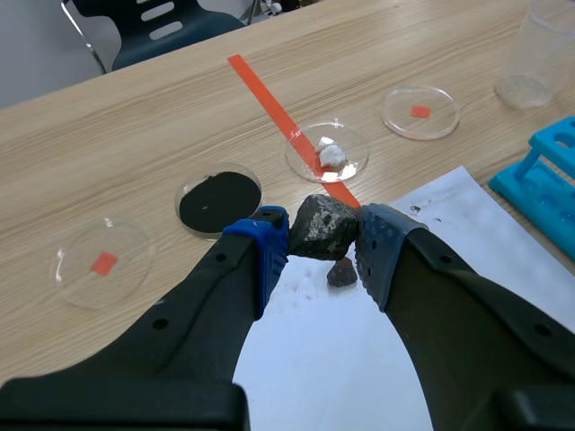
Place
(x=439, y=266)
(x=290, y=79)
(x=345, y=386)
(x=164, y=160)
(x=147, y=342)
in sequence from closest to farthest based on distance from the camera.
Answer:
(x=147, y=342), (x=439, y=266), (x=345, y=386), (x=164, y=160), (x=290, y=79)

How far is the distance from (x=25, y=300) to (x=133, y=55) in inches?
37.37

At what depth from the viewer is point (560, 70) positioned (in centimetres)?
38.3

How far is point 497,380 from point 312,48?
20.20 inches

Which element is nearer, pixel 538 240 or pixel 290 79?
pixel 538 240

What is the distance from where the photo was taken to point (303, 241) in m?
0.14

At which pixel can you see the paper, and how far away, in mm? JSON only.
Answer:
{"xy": [328, 350], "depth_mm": 279}

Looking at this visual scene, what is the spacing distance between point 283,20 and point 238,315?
1.839ft

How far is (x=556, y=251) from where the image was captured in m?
0.31

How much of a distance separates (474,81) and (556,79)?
0.283 ft

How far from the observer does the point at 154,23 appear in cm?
107.3

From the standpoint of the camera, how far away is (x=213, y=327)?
0.09 meters

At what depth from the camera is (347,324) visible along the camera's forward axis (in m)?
0.29

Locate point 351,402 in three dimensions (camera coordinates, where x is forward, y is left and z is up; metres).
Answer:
(0.258, -0.045, -0.133)

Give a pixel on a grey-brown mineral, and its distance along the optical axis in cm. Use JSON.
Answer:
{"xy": [324, 226], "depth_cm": 14.4}

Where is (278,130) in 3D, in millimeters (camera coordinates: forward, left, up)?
(417, 15, 108)

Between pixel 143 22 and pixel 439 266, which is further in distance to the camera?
pixel 143 22

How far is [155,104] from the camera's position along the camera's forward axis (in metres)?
0.45

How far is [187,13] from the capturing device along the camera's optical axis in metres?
1.12
